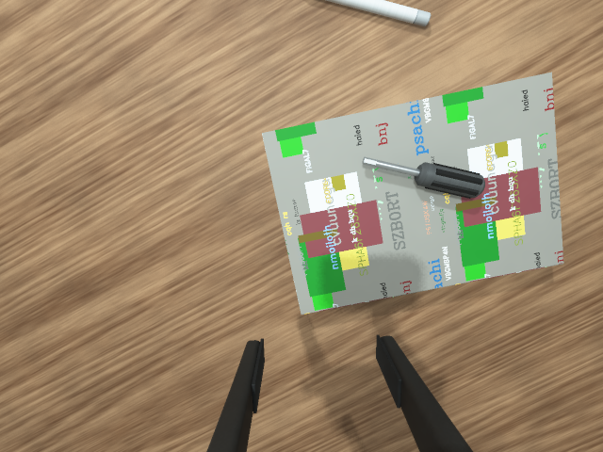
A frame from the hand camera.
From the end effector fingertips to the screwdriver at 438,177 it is 161 mm.
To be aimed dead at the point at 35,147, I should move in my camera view up.
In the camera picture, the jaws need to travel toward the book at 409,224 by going up.
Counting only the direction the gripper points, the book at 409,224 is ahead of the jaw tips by 119 mm.
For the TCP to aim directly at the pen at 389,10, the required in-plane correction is 65 mm right and 211 mm up.
